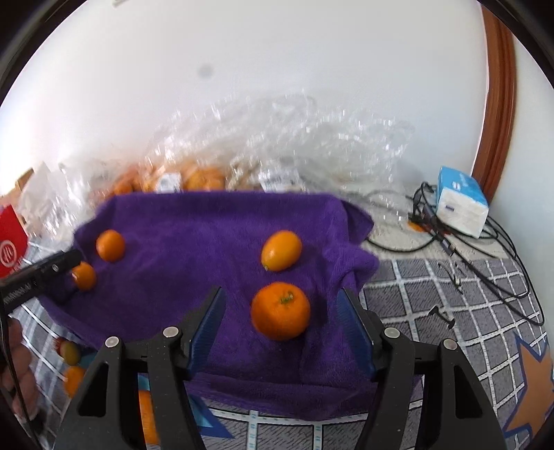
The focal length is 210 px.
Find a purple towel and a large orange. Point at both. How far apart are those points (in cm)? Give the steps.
Purple towel: pixel (189, 242), depth ≈ 22.5 cm
Large orange: pixel (279, 310), depth ≈ 13.1 cm
Offset in the image plane ≈ 11.0 cm
Depth offset = 22.5 - 13.1 = 9.4 cm
Total distance = √(offset in the image plane² + depth offset²) = √(11.0² + 9.4²) = 14.5 cm
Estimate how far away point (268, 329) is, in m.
0.131
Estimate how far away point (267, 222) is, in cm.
24.6
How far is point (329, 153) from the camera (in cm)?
29.3
